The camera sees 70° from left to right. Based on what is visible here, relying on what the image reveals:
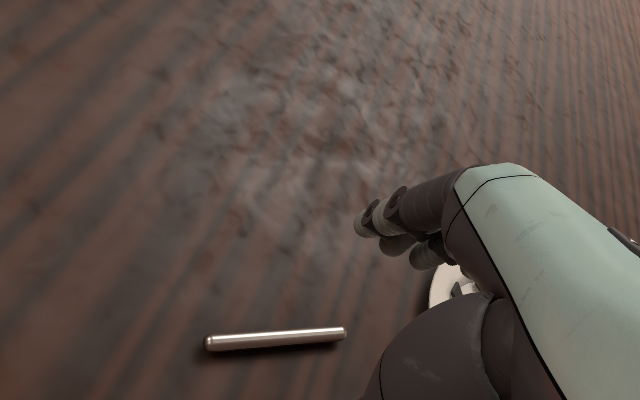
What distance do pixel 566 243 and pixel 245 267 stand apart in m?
0.33

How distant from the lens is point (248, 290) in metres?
0.39

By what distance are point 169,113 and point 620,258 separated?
0.40m

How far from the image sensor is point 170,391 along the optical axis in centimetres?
32.5

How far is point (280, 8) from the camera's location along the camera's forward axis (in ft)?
1.85

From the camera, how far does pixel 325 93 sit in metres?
0.54

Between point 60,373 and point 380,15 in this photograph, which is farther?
point 380,15

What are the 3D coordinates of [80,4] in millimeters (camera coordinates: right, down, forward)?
(-222, -181, 420)

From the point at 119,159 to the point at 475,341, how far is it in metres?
0.35

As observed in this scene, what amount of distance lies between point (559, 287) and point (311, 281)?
35.0 centimetres

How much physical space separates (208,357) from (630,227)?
0.79 metres

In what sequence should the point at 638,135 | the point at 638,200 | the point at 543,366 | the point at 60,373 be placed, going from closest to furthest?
the point at 543,366, the point at 60,373, the point at 638,200, the point at 638,135

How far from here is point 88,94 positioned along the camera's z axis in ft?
1.27

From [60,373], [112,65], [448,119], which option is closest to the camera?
[60,373]

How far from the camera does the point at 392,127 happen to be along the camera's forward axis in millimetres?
579

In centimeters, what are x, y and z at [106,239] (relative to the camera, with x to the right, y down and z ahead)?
(-16.3, 3.0, 34.6)

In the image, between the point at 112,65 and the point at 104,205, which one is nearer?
the point at 104,205

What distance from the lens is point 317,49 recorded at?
567mm

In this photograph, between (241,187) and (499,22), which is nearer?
(241,187)

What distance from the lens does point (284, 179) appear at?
1.497 ft

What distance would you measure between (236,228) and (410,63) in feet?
1.31

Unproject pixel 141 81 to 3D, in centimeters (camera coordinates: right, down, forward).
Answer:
(-16.5, -11.0, 41.9)

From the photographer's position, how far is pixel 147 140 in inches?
15.64
